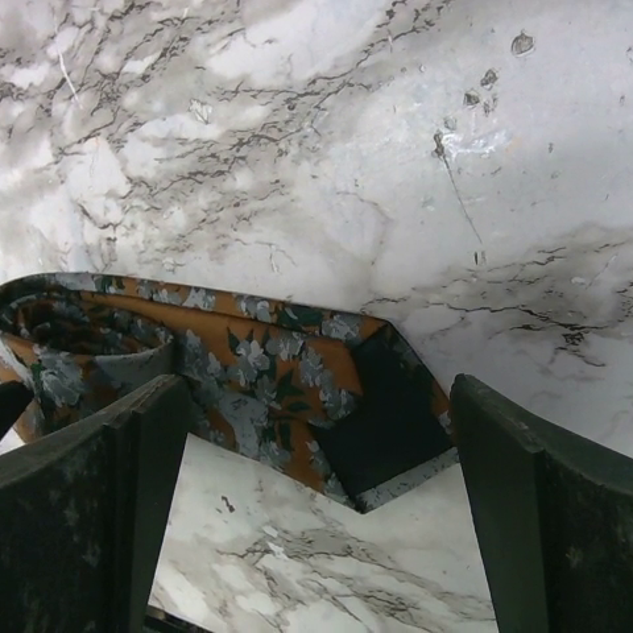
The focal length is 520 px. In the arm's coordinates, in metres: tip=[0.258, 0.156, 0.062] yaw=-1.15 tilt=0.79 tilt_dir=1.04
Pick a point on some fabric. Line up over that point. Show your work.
Fabric: at (269, 368)
Spot straight below the gripper: (379, 349)
Gap right in the picture ~ -0.044 m
Gap up in the picture ~ -0.013 m
Picture right, in the arm's axes = (cos(yaw), sin(yaw)) = (cos(-1.15), sin(-1.15)) = (0.408, -0.913)
Picture up, in the arm's axes = (-sin(yaw), cos(yaw)) = (0.913, 0.408)
Move = gap right * picture right + gap up * picture up = -0.044 * (0.408, -0.913) + (-0.013) * (0.913, 0.408) = (-0.030, 0.035) m
Goal = tip + move = (0.258, 0.156) + (-0.030, 0.035) = (0.228, 0.191) m
Length of the move = sqrt((-0.030)**2 + 0.035**2) = 0.046 m
Lined up before moving (within 0.02 m)? 0.046 >= 0.02, so no
